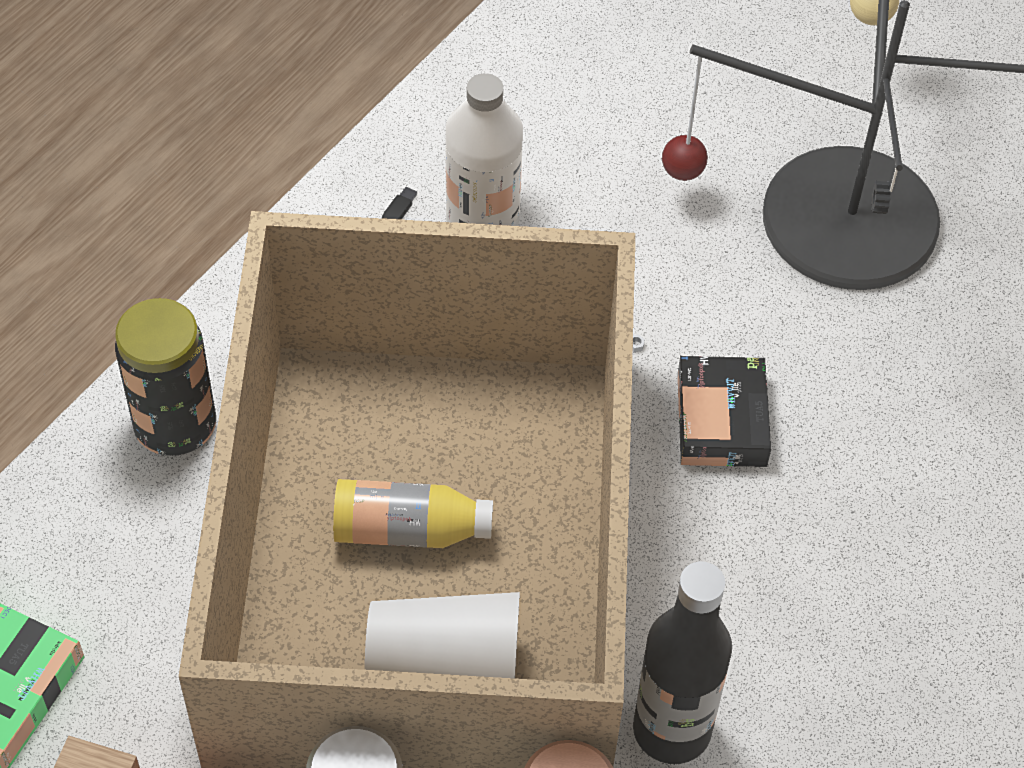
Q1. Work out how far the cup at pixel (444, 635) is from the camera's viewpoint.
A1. Estimated at 153 cm.

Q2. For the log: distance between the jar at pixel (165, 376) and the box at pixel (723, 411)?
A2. About 45 cm.

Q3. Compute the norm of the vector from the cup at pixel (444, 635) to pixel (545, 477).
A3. Somewhere around 22 cm.

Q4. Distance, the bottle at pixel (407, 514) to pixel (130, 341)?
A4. My estimate is 25 cm.

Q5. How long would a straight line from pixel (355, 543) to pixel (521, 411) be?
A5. roughly 18 cm

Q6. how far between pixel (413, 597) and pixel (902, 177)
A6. Close to 60 cm.

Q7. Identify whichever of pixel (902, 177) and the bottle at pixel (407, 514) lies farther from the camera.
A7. Pixel (902, 177) is the farther one.

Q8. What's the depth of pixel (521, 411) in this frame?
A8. Around 173 cm.

